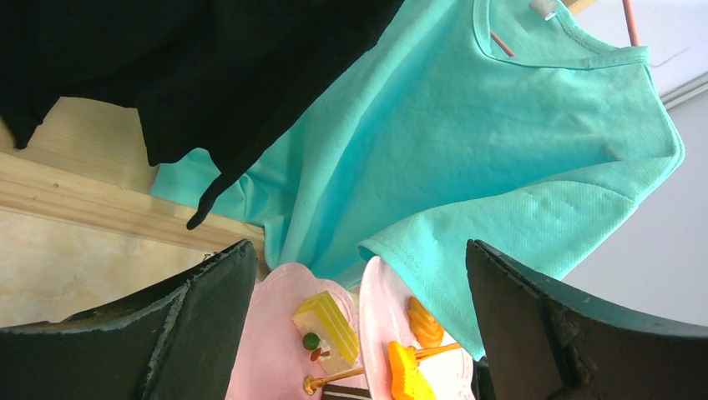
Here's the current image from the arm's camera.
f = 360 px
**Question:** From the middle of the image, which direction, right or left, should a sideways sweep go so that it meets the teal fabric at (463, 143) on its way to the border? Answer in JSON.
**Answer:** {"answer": "right"}

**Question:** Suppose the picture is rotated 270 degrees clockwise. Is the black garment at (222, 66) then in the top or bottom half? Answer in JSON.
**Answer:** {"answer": "bottom"}

